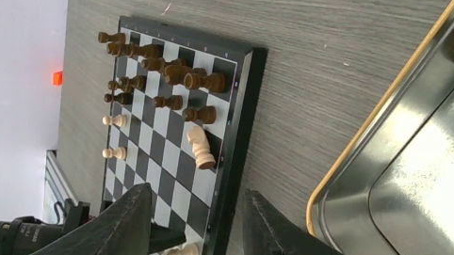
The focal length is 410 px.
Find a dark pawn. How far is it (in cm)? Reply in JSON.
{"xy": [203, 115], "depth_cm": 35.0}
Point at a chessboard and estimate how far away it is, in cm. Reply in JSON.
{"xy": [195, 193], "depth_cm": 38.0}
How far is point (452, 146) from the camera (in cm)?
20.0
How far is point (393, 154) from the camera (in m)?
0.220
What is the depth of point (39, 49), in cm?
86.7
